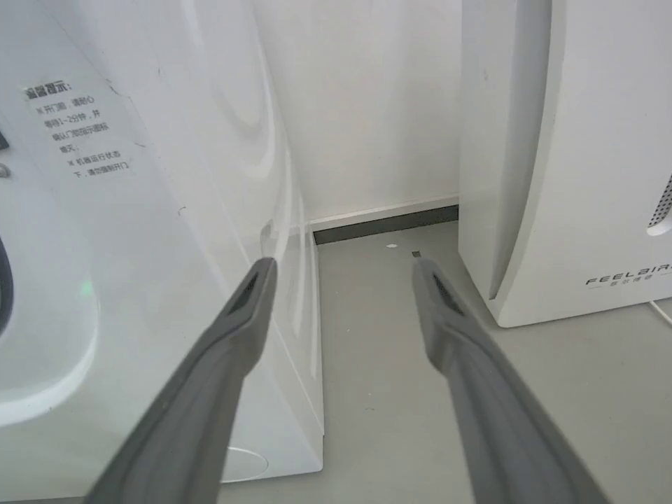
From the lens, the point at <656, 426> is about 420 mm away.
Measured from the camera, the closer of the white slanted appliance @ <593, 139> and the washing machine @ <138, 211> is the washing machine.
Along the camera's viewing axis, the point at <109, 40> is 149 mm out.
